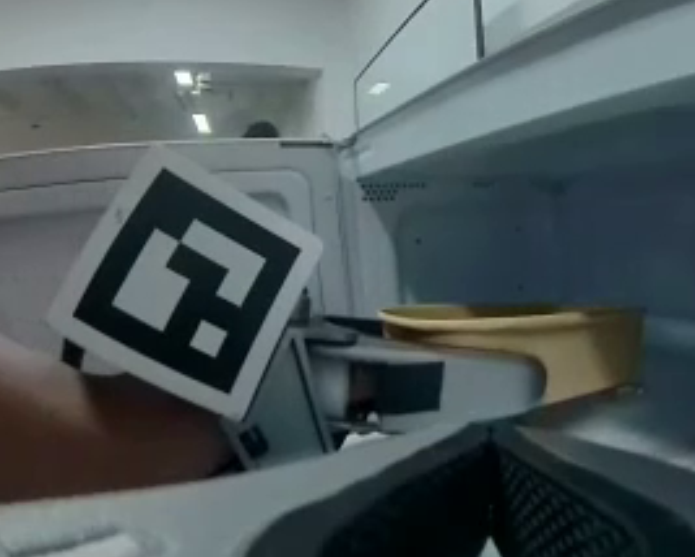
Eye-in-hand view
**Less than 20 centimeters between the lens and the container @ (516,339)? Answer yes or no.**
Yes

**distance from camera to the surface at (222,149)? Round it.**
28 centimeters or so.

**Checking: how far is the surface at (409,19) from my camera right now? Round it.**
It's roughly 130 centimeters from the lens.

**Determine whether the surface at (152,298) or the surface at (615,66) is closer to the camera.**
Pretty sure it's the surface at (615,66).

